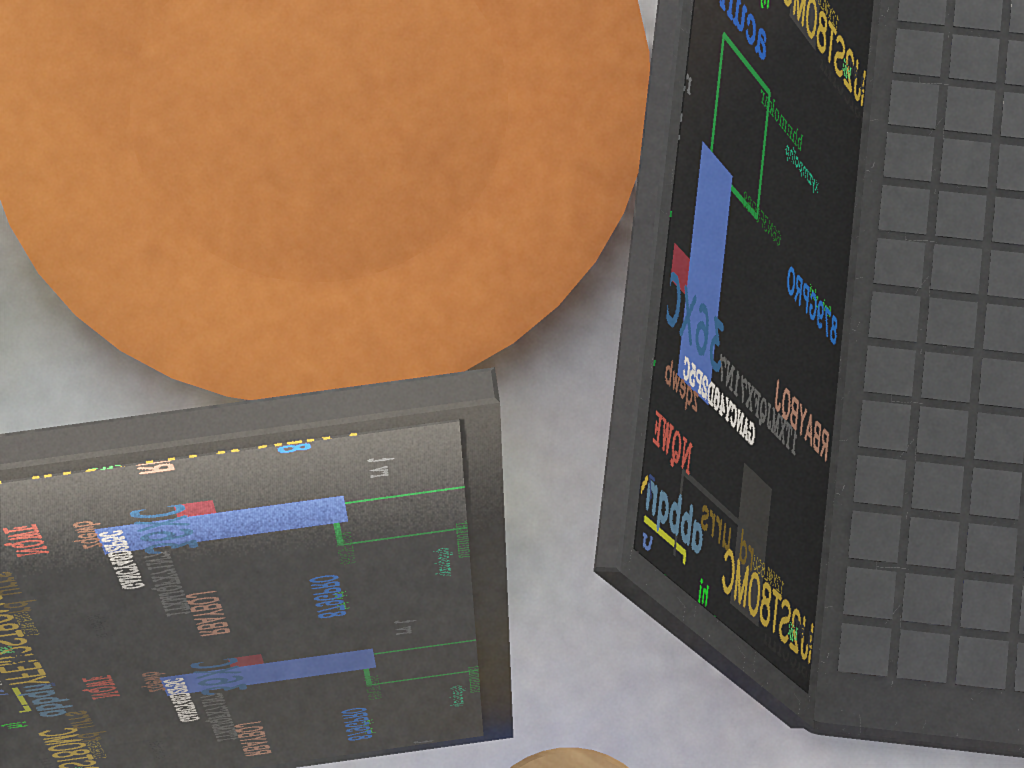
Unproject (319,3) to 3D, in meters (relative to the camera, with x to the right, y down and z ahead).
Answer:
(-0.066, -0.131, 1.290)

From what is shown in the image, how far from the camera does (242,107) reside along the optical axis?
1.28 m

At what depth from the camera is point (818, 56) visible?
1213mm

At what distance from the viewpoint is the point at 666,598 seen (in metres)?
1.08

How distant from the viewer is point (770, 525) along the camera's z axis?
1.17m

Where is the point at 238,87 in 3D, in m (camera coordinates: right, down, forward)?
(-0.093, -0.101, 1.281)

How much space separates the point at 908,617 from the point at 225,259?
25.8 cm

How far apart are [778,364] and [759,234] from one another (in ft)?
0.14

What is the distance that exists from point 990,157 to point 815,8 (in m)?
0.09

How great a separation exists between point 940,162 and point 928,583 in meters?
0.15

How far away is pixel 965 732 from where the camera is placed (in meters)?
1.20

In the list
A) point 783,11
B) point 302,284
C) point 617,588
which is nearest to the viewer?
point 617,588

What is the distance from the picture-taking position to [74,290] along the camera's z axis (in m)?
1.24

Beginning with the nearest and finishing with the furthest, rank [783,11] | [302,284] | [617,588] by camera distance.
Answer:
[617,588] → [783,11] → [302,284]

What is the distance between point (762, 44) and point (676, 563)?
0.18m

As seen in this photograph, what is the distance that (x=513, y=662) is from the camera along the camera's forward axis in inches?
48.21

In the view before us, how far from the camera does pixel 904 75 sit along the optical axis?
4.173 ft

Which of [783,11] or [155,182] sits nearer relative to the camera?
[783,11]

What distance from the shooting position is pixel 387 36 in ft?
4.22

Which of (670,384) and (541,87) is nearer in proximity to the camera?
(670,384)

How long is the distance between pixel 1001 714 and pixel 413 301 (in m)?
0.24

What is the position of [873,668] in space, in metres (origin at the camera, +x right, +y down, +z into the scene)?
(0.117, 0.092, 1.210)
